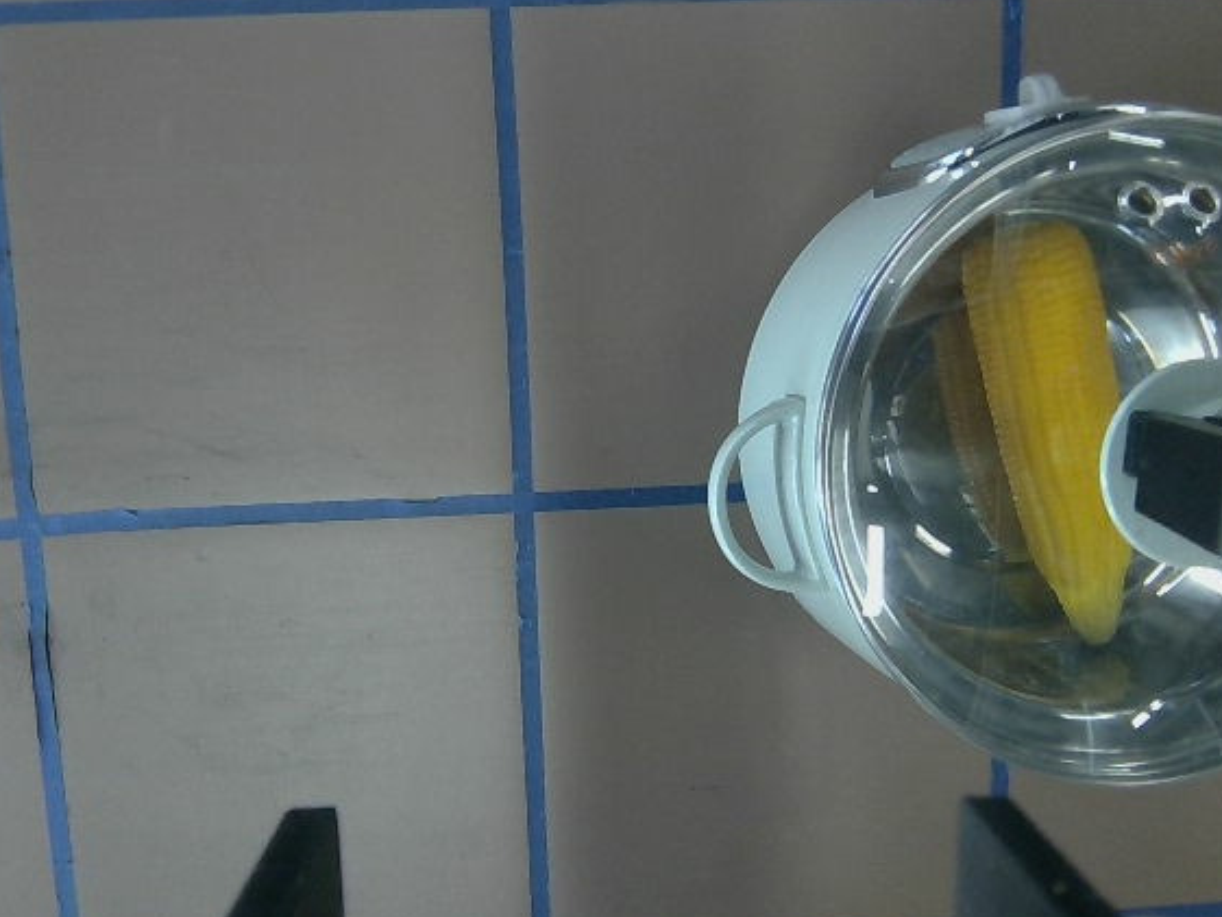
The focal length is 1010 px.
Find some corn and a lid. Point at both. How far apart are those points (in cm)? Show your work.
Corn: pixel (1037, 316), depth: about 39.6 cm
Lid: pixel (1037, 438), depth: about 40.9 cm
Gap in the image plane: about 4.8 cm
Depth gap = 40.9 - 39.6 = 1.3 cm
Straight-line distance = sqrt(gap in the image plane^2 + depth gap^2) = sqrt(4.8^2 + 1.3^2) = 5.0 cm
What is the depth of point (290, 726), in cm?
50.3
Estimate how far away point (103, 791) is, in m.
0.50
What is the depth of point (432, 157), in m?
0.47
